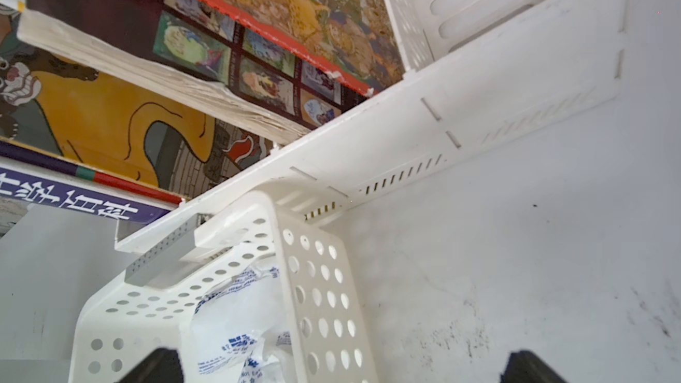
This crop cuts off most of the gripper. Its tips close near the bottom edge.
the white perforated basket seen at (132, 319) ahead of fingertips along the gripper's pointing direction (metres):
0.131
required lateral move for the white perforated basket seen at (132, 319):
left
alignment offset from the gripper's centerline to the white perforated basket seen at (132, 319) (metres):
left 0.161 / down 0.132
